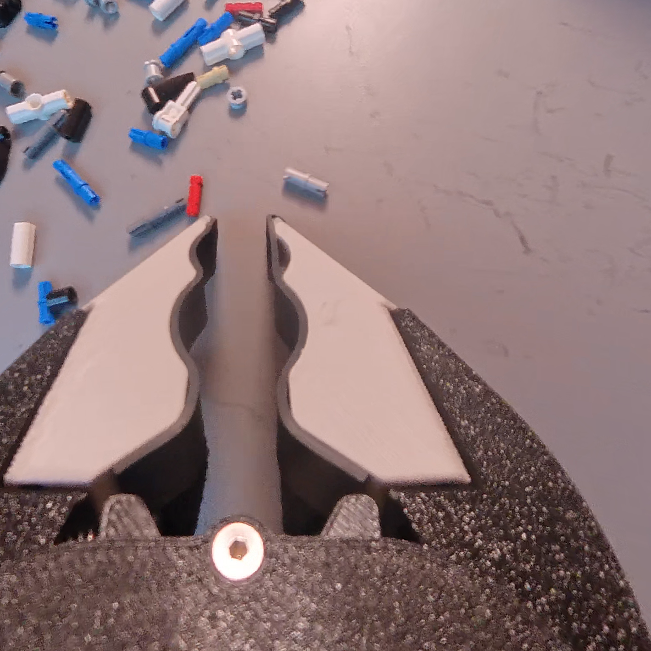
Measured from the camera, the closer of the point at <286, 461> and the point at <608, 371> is the point at <286, 461>.
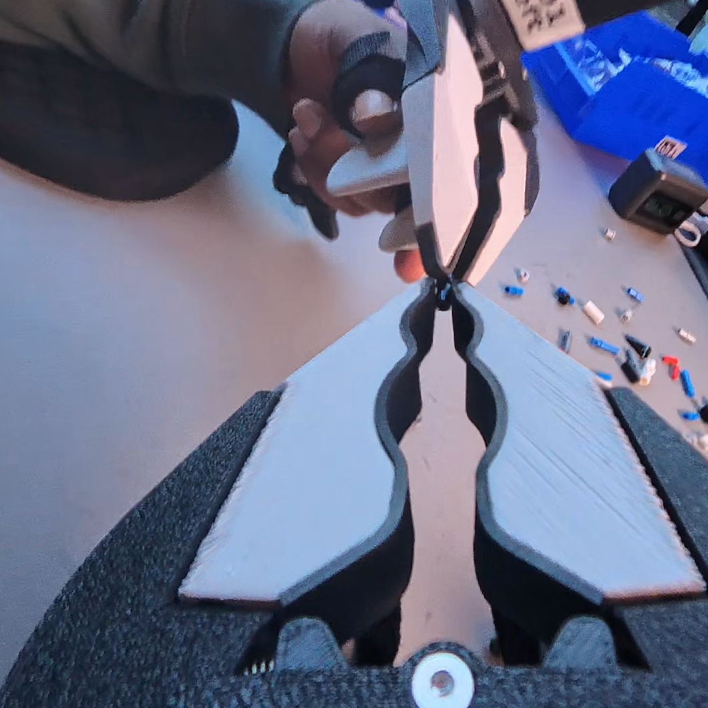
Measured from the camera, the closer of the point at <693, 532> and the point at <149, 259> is the point at <693, 532>.
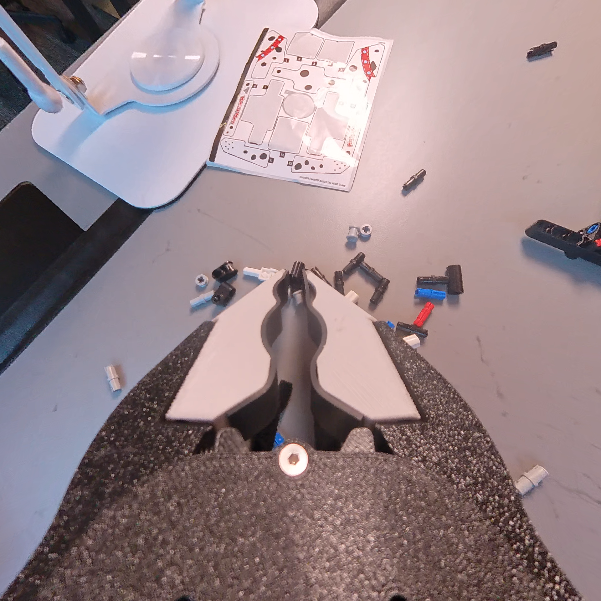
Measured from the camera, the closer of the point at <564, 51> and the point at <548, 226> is the point at <548, 226>.
